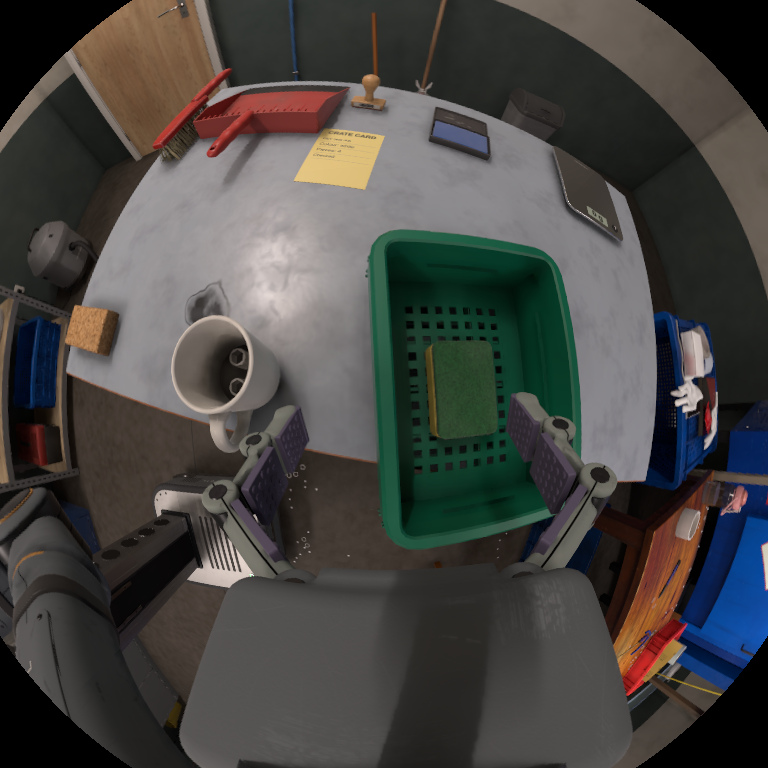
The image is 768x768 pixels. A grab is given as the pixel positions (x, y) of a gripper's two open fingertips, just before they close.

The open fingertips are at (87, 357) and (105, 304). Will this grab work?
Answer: Yes

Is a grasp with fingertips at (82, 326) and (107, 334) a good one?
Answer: No

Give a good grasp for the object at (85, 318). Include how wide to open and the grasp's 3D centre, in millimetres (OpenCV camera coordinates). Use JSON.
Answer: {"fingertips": [[87, 357], [101, 304]], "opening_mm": 82, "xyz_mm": [-436, -80, 245]}

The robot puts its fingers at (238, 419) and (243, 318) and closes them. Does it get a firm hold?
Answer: Yes

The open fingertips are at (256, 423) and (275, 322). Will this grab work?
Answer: No

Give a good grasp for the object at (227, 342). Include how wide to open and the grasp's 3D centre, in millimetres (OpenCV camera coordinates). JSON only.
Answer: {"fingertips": [[237, 415], [259, 335]], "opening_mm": 90, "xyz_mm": [-147, -9, 274]}

